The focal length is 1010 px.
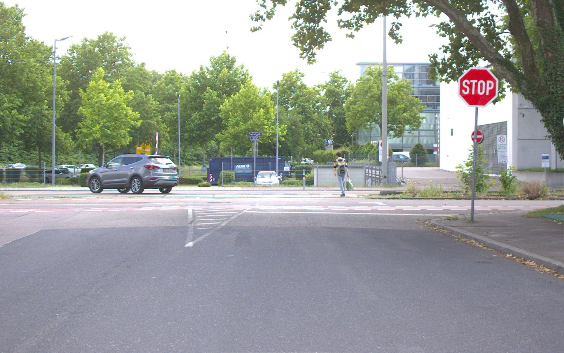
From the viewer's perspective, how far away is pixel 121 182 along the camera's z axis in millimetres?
44375

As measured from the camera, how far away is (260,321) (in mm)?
9160

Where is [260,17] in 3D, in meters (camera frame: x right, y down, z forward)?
(-0.57, -4.41, 28.73)

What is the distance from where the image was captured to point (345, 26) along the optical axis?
92.5 ft

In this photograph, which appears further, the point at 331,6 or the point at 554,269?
the point at 331,6

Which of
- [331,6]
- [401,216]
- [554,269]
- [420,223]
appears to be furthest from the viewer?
[331,6]

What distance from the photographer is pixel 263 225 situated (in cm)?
2182

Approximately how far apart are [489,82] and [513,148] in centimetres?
3969

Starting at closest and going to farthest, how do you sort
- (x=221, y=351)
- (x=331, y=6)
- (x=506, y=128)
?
(x=221, y=351), (x=331, y=6), (x=506, y=128)

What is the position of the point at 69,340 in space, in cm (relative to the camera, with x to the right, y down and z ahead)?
(-172, 136, 823)

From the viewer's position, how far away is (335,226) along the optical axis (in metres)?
22.1

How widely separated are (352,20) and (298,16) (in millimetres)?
1601

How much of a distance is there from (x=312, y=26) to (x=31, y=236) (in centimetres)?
1242

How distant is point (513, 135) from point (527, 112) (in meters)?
1.61

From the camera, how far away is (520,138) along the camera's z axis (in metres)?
60.9

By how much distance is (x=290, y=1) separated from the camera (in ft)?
84.7

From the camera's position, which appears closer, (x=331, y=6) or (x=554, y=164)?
(x=331, y=6)

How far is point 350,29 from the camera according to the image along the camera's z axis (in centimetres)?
2853

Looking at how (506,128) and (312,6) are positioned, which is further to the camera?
(506,128)

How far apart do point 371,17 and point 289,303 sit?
20156mm

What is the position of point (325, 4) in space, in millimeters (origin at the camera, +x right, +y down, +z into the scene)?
(1285, -4739, 28495)

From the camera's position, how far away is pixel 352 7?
27.7 m

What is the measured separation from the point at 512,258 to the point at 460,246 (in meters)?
2.03
